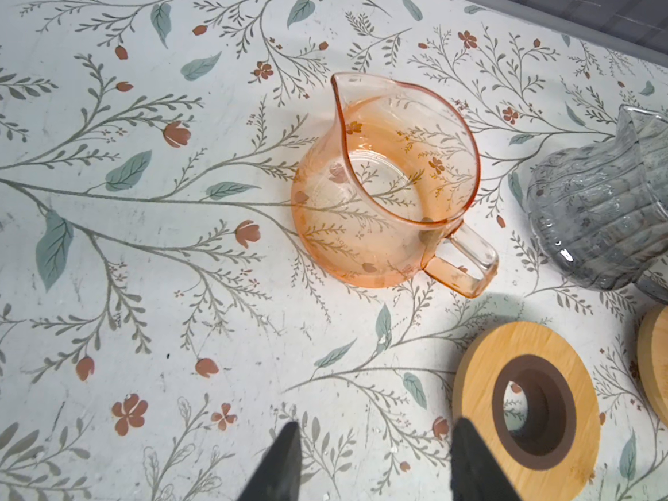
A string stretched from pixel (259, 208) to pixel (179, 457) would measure 5 inches.
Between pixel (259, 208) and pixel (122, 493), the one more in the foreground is pixel (122, 493).
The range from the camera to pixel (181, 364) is 9 inches.
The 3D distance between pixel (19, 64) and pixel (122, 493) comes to 9 inches.
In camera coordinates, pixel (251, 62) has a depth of 11 inches.
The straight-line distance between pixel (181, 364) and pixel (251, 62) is 7 inches.
